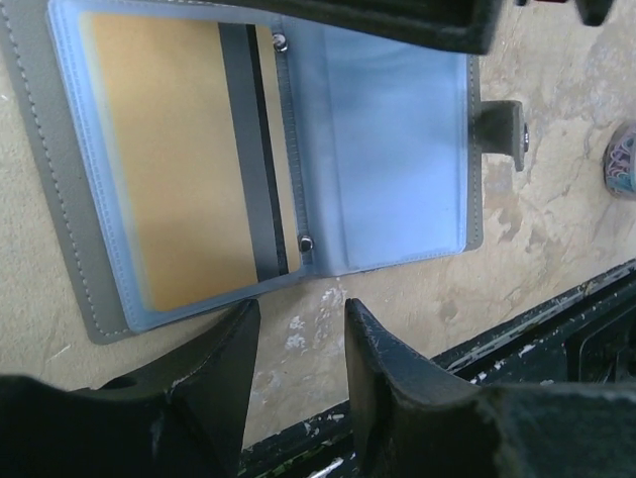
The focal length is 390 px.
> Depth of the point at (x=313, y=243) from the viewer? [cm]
The camera is 15.3 centimetres from the point at (x=313, y=243).
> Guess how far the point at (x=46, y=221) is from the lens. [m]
About 0.115 metres from the camera.
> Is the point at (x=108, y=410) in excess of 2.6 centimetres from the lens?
yes
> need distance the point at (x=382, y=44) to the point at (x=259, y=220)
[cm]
Straight line: 7.7 centimetres.
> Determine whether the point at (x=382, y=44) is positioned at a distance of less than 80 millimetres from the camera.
no
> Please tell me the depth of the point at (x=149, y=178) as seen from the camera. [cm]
11.9 centimetres from the camera.
